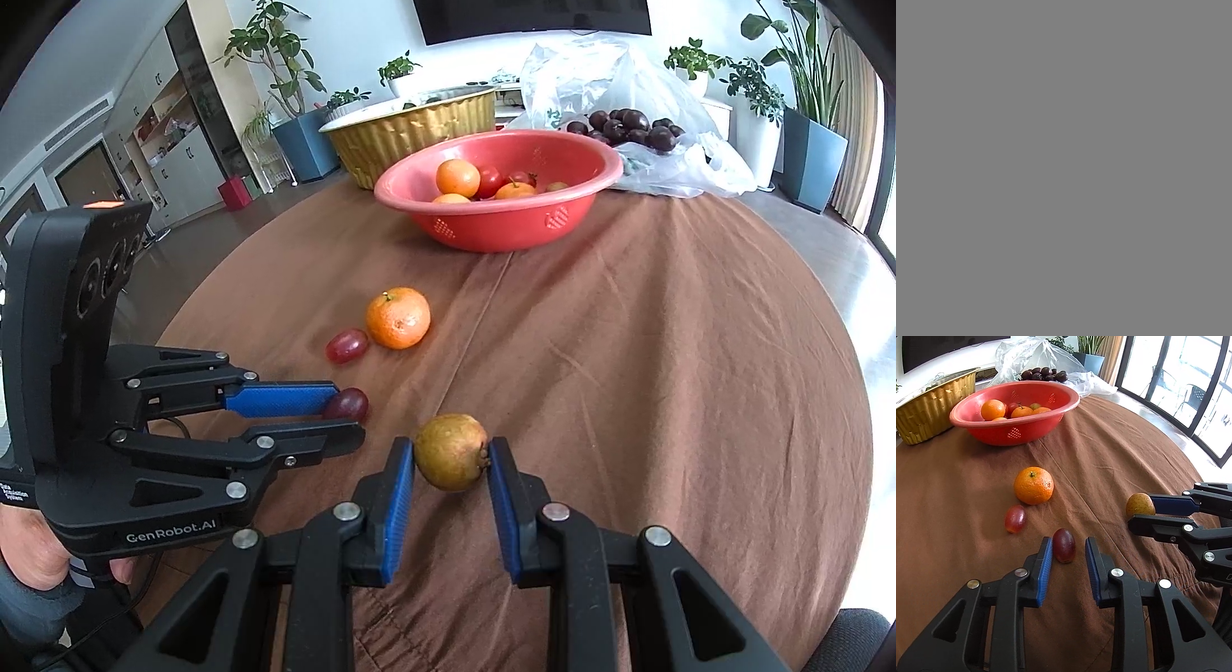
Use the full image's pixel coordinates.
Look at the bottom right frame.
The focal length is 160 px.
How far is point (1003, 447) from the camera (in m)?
0.20
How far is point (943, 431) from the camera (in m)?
0.21
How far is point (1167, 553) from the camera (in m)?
0.14
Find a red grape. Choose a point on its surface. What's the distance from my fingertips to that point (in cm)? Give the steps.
Where the fingertips would meet: at (1068, 543), depth ≈ 13.1 cm
Red grape: at (1064, 545), depth ≈ 12.0 cm
Ahead = object depth - fingertip depth = 12.0 - 13.1 = -1.1 cm
Right of the fingertips ≈ -0.3 cm
Down from the fingertips ≈ -0.1 cm
Total distance = √(ahead² + right² + down²) = √((-1.1)² + (-0.3)² + (-0.1)²) = 1.1 cm
